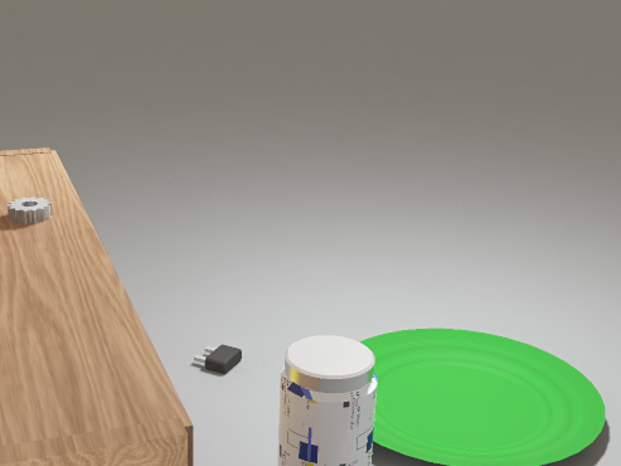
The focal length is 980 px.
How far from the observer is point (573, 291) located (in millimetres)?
1221

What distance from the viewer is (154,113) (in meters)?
1.97

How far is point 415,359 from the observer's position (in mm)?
1020

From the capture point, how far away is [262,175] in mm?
1616

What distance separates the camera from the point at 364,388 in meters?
0.73

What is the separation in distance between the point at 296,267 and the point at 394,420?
14.96 inches

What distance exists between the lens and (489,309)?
1162 millimetres

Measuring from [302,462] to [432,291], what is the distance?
49.7 cm

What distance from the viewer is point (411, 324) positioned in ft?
3.66

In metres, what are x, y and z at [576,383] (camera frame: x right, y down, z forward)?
(0.261, 0.148, 0.969)

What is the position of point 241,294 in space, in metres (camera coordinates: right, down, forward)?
(-0.083, 0.073, 1.174)

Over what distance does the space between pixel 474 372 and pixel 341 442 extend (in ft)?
1.02

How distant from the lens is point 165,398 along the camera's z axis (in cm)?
36.9

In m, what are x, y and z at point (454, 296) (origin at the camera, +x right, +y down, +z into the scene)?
(0.174, 0.077, 1.192)

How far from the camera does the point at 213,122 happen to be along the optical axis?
6.315ft

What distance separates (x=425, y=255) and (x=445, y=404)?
39.7cm
